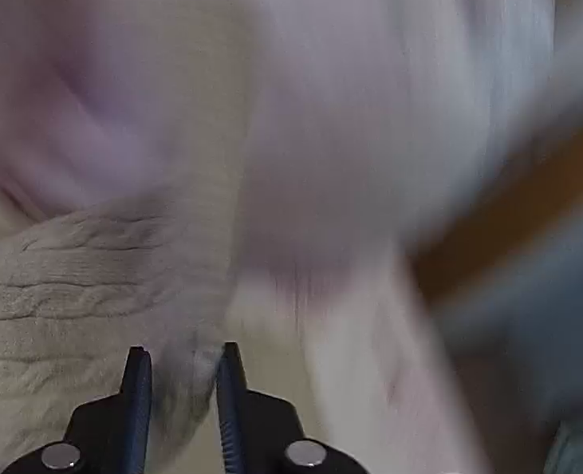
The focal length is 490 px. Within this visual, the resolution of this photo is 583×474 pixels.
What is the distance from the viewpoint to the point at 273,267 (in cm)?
42.9

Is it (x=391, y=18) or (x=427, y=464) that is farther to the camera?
(x=427, y=464)

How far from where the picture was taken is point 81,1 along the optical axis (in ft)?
0.683

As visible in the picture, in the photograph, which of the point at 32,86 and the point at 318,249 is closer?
the point at 32,86

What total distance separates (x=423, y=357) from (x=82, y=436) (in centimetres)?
51.6

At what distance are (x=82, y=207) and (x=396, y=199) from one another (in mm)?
242

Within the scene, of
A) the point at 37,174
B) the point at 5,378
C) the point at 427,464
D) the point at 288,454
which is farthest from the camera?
the point at 427,464

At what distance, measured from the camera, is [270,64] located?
0.263 meters

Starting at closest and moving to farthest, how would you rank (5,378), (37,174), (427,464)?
1. (5,378)
2. (37,174)
3. (427,464)

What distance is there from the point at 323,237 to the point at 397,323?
0.588ft

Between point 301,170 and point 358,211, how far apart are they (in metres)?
0.084

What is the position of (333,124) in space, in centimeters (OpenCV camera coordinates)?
(2.8, -7.1, 30.9)

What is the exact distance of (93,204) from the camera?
28.3cm

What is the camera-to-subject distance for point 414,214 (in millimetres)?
422

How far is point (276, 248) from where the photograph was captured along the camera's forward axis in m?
0.417

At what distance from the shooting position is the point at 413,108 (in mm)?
320

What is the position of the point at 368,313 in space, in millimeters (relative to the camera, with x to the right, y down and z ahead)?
(81, 78, 505)

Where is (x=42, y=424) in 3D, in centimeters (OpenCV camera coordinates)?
(-11.6, 9.2, 20.2)

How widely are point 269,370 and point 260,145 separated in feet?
0.526

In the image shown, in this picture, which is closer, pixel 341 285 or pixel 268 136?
pixel 268 136

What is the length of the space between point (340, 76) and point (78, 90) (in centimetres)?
15.3

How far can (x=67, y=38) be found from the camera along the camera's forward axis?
22.1cm

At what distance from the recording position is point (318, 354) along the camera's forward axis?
1.324ft
